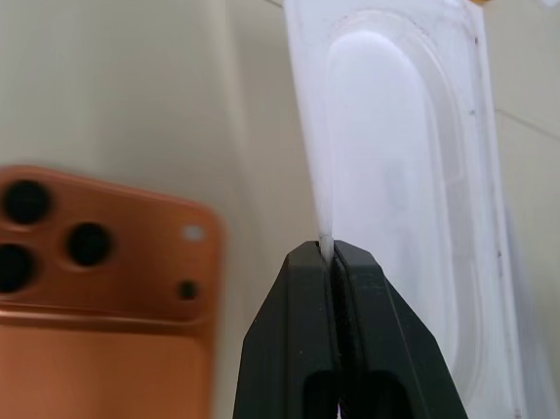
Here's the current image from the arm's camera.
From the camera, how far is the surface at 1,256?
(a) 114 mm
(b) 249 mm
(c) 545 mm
(a)
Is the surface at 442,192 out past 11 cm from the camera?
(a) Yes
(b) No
(a)
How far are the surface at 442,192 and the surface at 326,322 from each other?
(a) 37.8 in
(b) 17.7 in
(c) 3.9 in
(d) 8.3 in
(c)
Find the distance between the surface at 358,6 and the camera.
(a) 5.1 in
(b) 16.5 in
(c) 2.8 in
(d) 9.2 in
(a)
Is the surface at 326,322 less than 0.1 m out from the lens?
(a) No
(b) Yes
(b)
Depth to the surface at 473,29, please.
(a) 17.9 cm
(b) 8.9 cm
(a)
